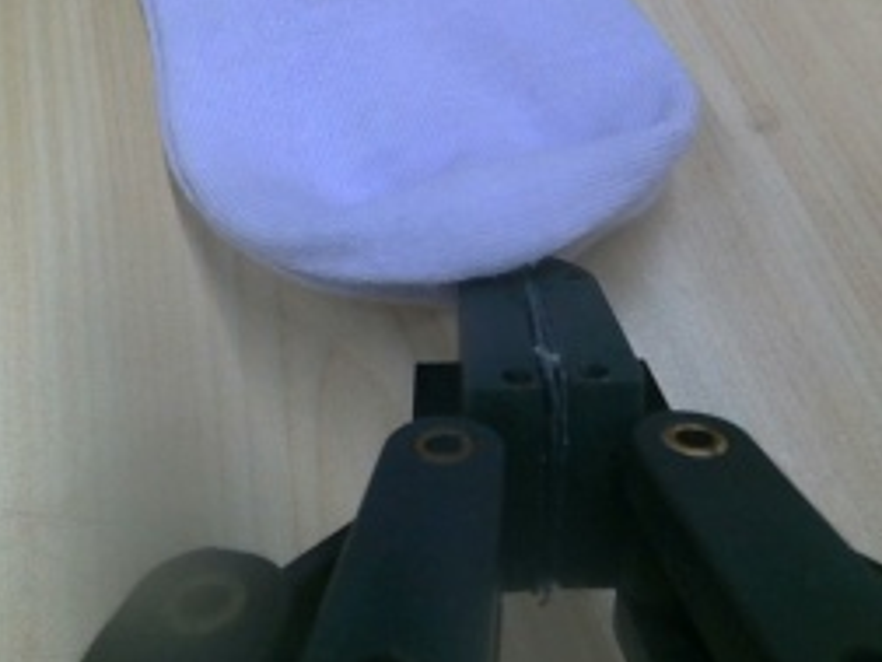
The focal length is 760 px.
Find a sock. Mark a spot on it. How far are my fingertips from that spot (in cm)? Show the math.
Where the fingertips would meet: at (514, 320), depth ≈ 11.2 cm
Sock: at (425, 92), depth ≈ 11.5 cm
Forward = object depth - fingertip depth = 11.5 - 11.2 = 0.3 cm
Right of the fingertips ≈ -1.3 cm
Down from the fingertips ≈ -3.4 cm
Distance = √(forward² + right² + down²) = √(0.3² + (-1.3)² + (-3.4)²) = 3.7 cm
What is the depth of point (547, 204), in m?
0.094
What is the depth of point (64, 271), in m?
0.128
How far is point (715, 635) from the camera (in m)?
0.052
